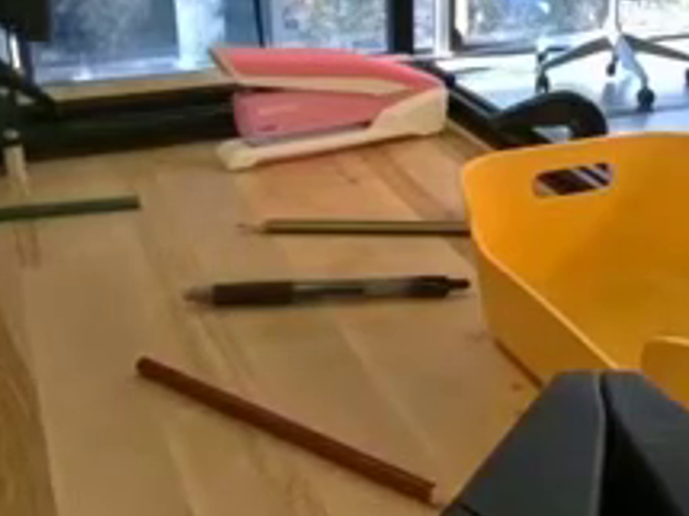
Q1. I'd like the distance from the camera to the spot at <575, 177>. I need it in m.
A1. ~0.504 m

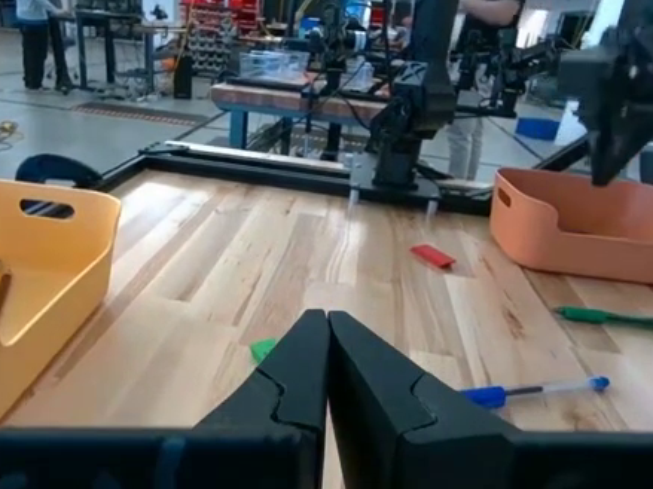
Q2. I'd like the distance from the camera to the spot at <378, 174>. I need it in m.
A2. ~0.683 m

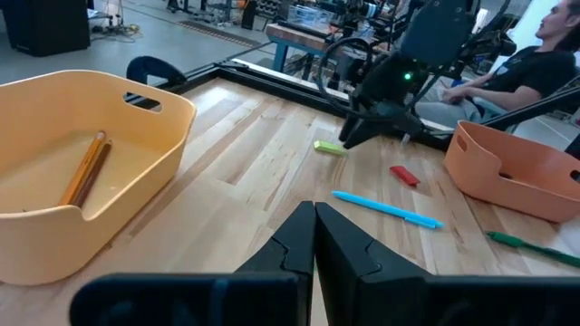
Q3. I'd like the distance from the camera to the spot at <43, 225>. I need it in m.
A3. ~0.156 m

